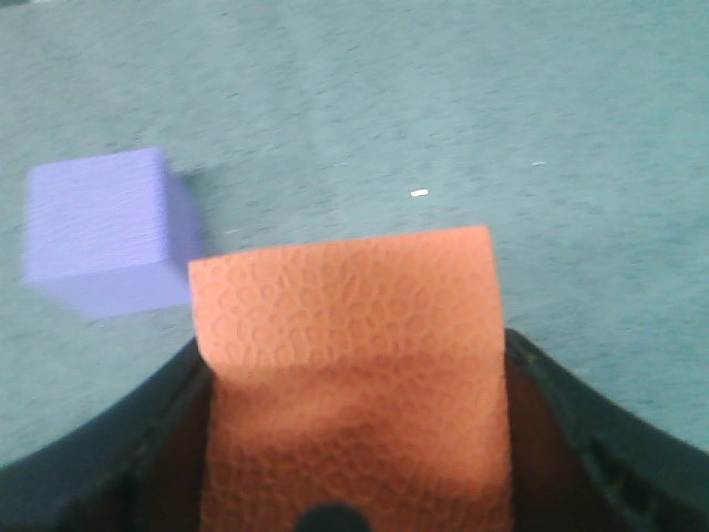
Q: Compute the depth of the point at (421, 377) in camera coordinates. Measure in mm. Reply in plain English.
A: Looking through the camera, the point at (421, 377) is about 100 mm away.
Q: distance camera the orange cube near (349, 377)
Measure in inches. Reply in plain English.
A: The distance between the lens and the orange cube near (349, 377) is 3.9 in.
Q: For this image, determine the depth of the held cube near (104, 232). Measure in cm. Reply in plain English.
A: The distance from the camera to the held cube near (104, 232) is 24.4 cm.
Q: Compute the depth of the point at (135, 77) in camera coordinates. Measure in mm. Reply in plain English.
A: From the lens, the point at (135, 77) is about 356 mm away.
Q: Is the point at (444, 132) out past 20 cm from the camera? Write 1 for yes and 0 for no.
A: 1
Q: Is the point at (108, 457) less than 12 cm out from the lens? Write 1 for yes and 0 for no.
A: 1
